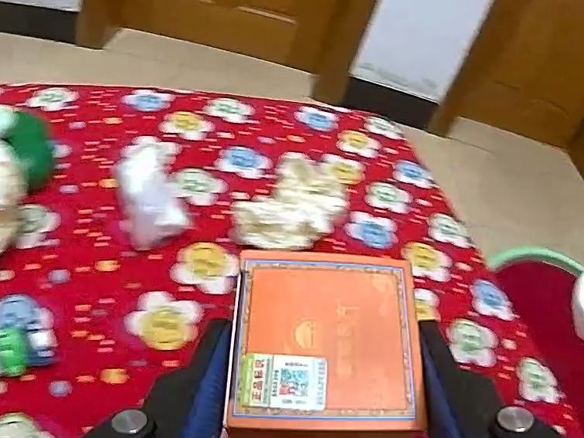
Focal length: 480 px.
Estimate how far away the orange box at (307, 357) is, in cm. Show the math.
True span ≈ 4.2 cm
Endpoints: (232, 355), (421, 362)
Apparent span = √((421 − 232)² + (362 − 355)²) = 189 px
Distance = focal length × true span / apparent span = 480 × 4.2 / 189 = 10.7 cm
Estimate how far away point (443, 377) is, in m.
0.092
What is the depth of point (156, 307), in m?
0.251
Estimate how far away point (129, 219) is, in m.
0.273
